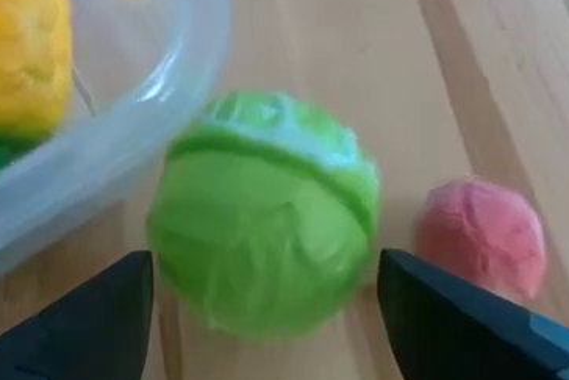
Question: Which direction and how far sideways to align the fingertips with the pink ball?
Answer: Right by 0.046 m

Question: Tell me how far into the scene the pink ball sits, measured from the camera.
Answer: 0.111 m

